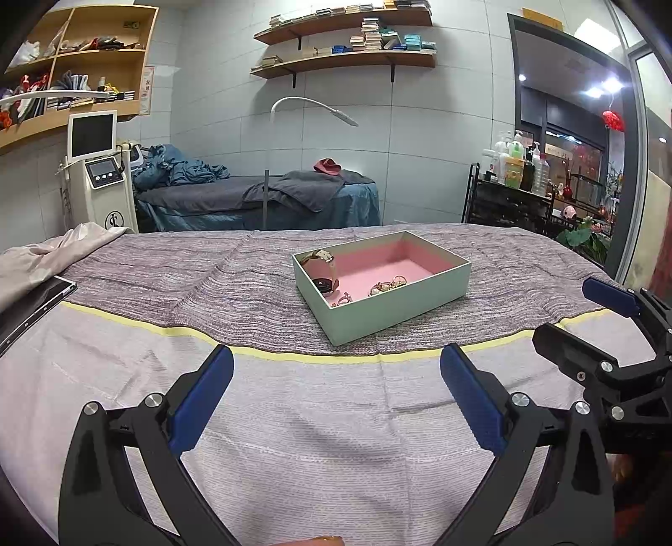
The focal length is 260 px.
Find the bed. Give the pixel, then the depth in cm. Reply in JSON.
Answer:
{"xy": [293, 440], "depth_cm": 15.3}

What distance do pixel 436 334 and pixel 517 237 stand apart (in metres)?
0.444

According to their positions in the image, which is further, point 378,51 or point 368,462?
point 378,51

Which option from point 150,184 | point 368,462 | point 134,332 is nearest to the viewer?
point 368,462

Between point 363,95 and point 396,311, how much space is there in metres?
1.522

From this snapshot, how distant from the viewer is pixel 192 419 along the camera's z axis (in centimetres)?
6.6

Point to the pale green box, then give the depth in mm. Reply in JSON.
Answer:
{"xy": [382, 298], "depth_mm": 259}

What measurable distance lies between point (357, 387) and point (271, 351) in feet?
0.311

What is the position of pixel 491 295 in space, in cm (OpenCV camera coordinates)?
(22.3, 3.5, 31.9)

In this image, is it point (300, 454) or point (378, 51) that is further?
point (378, 51)

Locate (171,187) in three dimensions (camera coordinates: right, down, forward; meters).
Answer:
(-1.095, -0.564, 1.416)

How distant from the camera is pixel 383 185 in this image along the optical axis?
1.494 m

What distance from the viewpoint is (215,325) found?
0.899 ft

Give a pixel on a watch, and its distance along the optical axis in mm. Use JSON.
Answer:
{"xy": [323, 273], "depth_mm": 341}

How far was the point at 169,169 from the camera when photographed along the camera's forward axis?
4.936 feet

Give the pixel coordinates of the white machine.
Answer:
(100,185)

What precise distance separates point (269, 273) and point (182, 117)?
2.628 meters

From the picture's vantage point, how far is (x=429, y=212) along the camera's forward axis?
4.716 feet

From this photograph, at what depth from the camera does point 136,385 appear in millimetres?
171

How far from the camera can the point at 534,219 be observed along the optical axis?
2.581 ft

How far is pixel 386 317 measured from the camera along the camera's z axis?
27.2 centimetres
